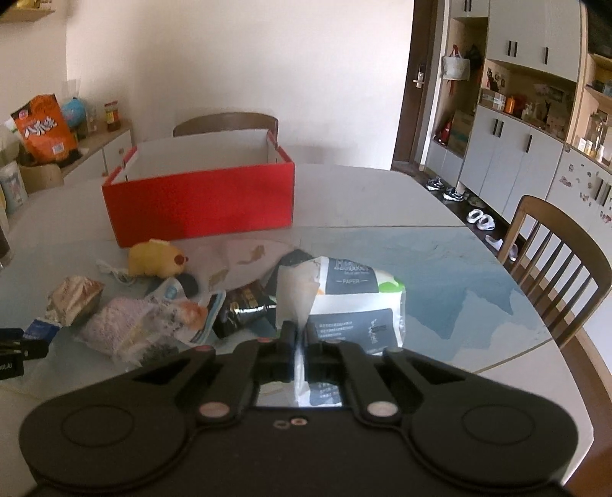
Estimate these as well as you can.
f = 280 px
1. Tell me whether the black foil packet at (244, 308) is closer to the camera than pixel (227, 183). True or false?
True.
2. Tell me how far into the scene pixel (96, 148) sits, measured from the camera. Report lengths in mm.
Somewhere near 780 mm.
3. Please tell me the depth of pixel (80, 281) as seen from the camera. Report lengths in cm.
It's roughly 27.2 cm from the lens.
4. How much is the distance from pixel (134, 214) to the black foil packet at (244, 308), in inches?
roughly 9.1 in
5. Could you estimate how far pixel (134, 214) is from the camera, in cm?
The depth is 35.7 cm.
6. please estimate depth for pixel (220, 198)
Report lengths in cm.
Roughly 38.3 cm.
